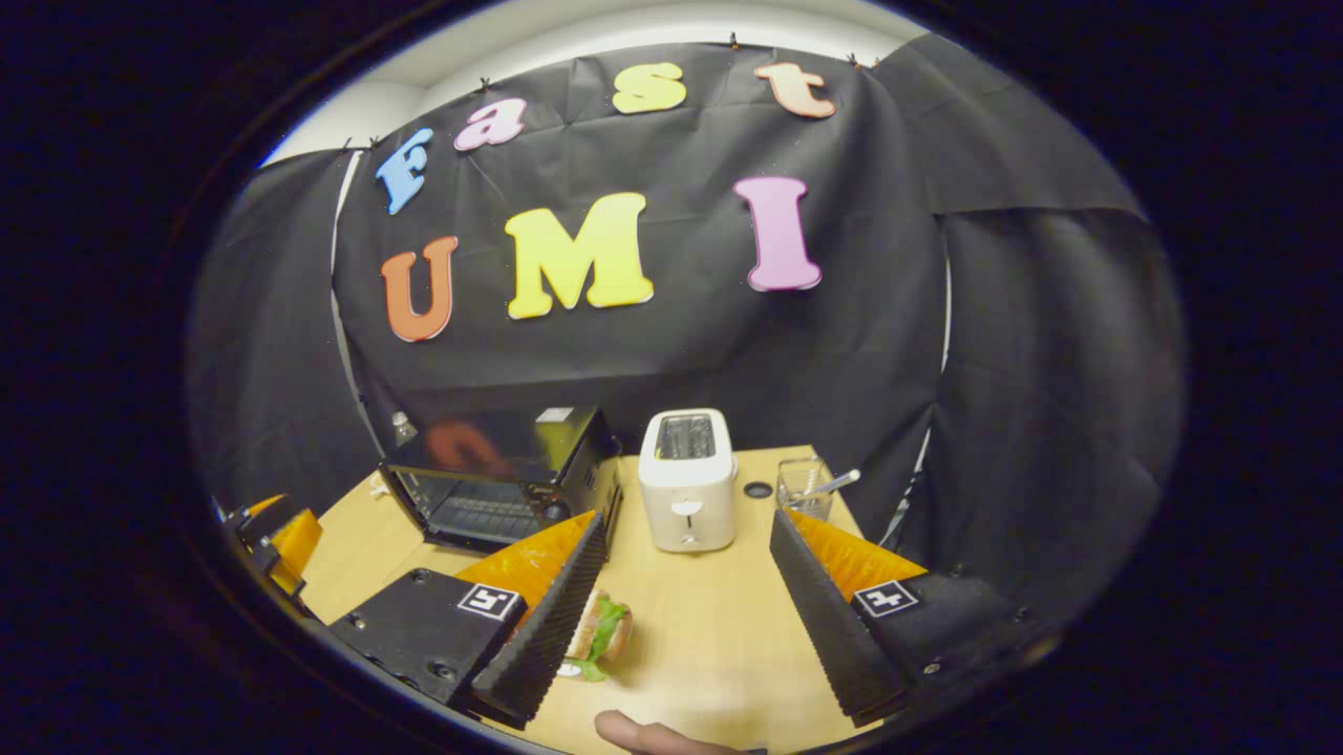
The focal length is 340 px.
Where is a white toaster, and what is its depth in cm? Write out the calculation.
Location: (687, 465)
Edges: (640, 479), (732, 479)
Apparent size = 732 - 640 = 92 px
Physical size ≈ 12.1 cm
Depth = focal length × physical size / apparent size = 340 × 12.1 / 92 = 44.7 cm
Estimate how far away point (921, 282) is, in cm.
64.5
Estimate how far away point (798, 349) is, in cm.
74.2
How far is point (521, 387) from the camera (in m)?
0.805
